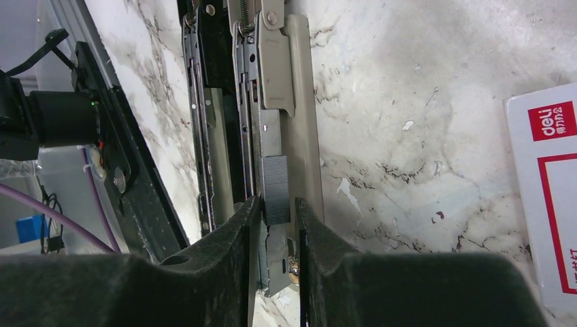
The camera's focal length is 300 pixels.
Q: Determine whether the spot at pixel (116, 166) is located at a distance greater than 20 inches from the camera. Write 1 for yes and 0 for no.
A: 0
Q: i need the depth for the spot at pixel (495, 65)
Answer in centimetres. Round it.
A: The camera is 10 centimetres from the spot at pixel (495, 65).
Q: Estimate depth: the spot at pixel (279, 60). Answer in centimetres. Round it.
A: It's roughly 14 centimetres from the lens.
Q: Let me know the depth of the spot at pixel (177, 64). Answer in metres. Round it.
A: Looks like 0.24 metres.
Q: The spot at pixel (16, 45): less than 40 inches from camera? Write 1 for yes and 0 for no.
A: 1
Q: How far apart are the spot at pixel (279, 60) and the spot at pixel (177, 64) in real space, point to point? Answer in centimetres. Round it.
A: 13 centimetres
